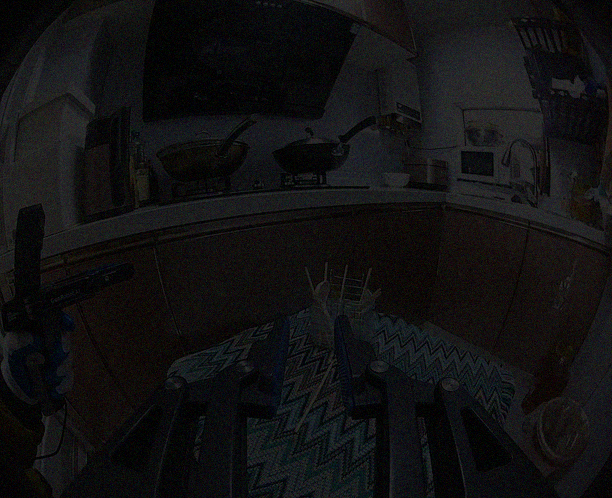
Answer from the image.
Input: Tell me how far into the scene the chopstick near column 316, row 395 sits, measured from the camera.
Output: 39.3 cm
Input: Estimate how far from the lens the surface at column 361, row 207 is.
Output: 72.7 cm
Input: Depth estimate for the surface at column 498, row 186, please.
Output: 110.4 cm
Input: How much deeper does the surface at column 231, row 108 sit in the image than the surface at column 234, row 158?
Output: 18.0 cm
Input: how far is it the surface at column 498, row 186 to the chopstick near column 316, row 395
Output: 156.3 cm
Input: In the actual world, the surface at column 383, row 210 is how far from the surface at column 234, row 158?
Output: 53.4 cm
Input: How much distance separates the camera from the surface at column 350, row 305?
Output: 51.0 cm
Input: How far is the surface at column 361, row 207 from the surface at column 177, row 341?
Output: 67.0 cm
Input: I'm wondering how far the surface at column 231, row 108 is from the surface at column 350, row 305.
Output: 97.0 cm
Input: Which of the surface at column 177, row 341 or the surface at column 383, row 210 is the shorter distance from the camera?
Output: the surface at column 177, row 341
